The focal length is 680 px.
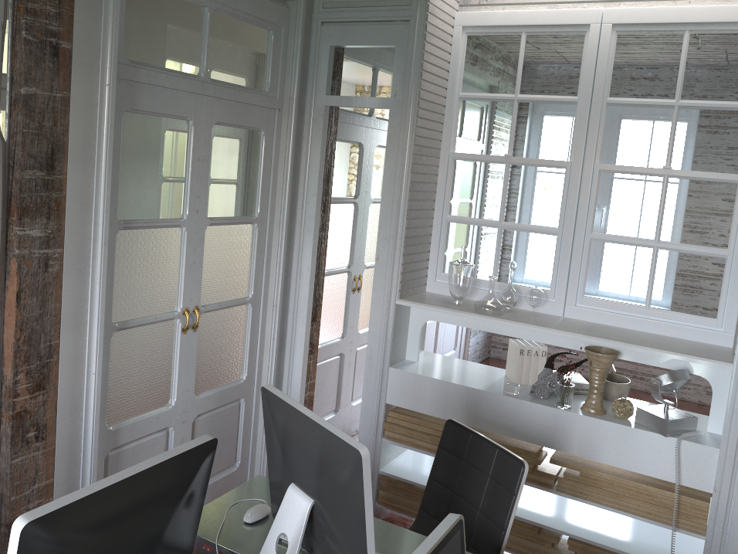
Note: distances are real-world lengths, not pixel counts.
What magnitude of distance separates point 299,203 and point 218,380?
99cm

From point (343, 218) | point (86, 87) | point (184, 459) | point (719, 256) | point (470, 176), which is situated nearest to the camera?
point (184, 459)

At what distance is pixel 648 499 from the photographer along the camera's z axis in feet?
9.62

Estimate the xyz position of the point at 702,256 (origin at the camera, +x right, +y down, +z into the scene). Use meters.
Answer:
(1.49, -0.09, 3.05)

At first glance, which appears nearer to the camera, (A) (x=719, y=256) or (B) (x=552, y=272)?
(A) (x=719, y=256)

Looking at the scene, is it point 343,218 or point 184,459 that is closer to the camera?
point 184,459

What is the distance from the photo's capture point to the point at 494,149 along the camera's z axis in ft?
11.3

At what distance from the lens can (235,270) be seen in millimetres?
3356

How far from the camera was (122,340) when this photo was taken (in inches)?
110

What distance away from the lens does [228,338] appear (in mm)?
3401

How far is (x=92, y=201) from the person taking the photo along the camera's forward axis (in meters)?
2.47

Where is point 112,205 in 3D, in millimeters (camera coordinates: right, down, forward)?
(-987, -276, 2609)

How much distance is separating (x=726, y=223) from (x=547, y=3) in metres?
1.34

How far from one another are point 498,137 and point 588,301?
92 centimetres

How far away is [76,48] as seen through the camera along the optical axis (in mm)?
2303

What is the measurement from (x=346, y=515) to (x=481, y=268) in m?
2.11

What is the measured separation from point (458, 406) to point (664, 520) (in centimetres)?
98

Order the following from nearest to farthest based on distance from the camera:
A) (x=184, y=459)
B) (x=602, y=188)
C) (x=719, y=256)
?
(x=184, y=459), (x=719, y=256), (x=602, y=188)

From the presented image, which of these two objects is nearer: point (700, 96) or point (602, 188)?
point (700, 96)

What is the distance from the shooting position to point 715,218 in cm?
302

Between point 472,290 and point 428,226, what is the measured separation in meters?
0.41

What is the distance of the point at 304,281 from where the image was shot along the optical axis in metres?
3.65

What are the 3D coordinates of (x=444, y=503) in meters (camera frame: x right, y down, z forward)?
(0.28, 0.83, 2.57)
